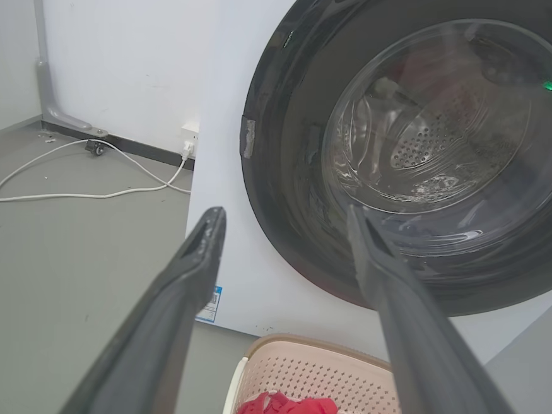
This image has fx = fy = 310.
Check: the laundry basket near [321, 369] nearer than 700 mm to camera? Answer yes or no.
Yes.

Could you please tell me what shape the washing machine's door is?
Round

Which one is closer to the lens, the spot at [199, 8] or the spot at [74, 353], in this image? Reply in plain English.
That would be the spot at [74, 353].

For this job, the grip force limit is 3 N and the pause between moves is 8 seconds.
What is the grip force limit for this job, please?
3 N

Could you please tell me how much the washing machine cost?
I'm afraid I can't tell its price from the photo.

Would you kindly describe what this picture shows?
A gripper's two grey fingers reach towards a white front-loading washing machine with a dark door, with a basket holding red fabric below and a white cable on the grey floor to the left.

